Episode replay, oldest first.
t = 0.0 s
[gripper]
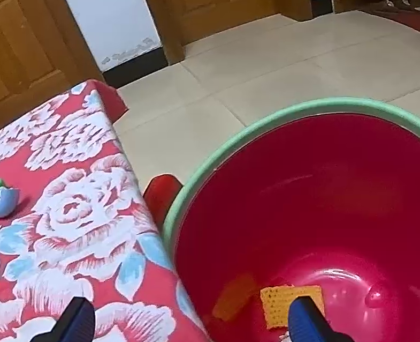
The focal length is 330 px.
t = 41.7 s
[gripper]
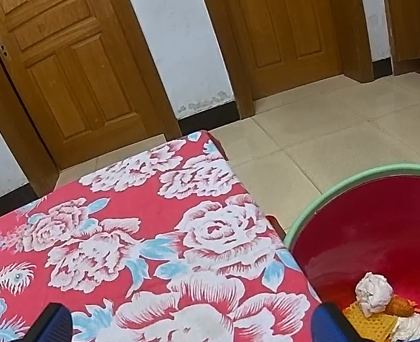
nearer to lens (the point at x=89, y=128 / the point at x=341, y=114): point at x=341, y=114
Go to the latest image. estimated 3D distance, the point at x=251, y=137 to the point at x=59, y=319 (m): 1.66
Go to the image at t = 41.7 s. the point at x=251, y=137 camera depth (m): 1.71
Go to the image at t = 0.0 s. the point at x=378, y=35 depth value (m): 1.59
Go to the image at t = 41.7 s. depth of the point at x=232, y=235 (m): 0.31
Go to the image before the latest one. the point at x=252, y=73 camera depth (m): 1.49
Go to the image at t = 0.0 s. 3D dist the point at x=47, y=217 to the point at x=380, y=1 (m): 2.51
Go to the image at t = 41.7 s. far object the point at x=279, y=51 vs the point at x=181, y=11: point at x=279, y=51
